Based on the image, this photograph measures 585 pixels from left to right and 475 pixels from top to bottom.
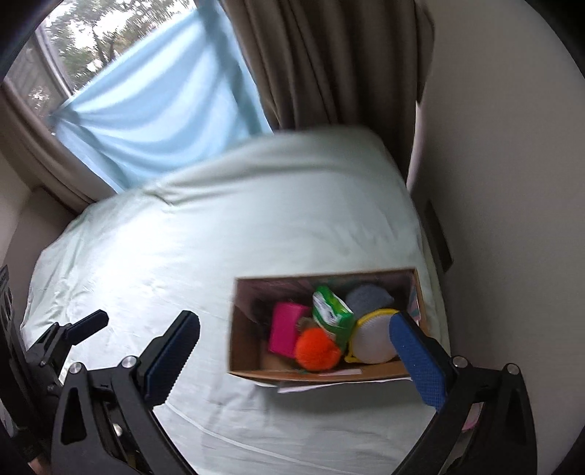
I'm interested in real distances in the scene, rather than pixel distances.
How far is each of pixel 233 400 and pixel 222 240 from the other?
0.374m

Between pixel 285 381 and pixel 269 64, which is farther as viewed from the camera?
pixel 269 64

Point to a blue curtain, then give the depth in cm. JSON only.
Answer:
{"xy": [153, 113], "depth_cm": 70.8}

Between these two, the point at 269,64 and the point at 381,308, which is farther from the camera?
the point at 269,64

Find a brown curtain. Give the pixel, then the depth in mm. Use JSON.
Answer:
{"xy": [329, 62], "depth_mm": 488}

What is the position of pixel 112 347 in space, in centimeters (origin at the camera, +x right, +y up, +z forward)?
(-56.1, -30.7, 47.6)

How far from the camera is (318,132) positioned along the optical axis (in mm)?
607

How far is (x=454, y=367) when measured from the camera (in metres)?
0.062

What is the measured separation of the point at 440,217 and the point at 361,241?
34.7 cm

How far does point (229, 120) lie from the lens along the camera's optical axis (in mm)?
815

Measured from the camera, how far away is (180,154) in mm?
926

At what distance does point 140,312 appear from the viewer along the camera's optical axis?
510mm

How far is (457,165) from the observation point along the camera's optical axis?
1.389 ft

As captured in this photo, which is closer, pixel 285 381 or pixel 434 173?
pixel 285 381

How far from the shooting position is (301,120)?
0.632 metres

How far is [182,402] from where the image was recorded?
0.373 m

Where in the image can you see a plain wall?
[512, 164]

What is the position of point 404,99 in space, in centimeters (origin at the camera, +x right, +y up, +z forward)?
(33.9, 45.4, 51.6)

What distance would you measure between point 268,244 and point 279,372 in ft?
0.901

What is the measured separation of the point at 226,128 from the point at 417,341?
39.68 inches
